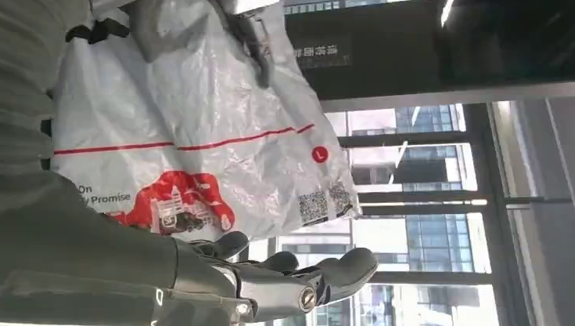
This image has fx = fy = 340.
**Depth reading at the spot at (363, 35) in cm?**
Roughly 42.3 centimeters.

**Quick one: depth of the spot at (497, 80) in cm?**
Roughly 37.7 centimeters.

**How far away does the spot at (375, 87) sit from the point where this was shot in cm?**
Roughly 39.3 centimeters.

**I'd like the distance from the camera to the spot at (332, 83). Answer in cm.**
Roughly 39.9 centimeters.

**Estimate how far from the lens the spot at (376, 97) is. Answer in cm.**
Roughly 39.2 centimeters.

**Distance of the spot at (531, 82) from the lens in cm?**
Roughly 37.2 centimeters.

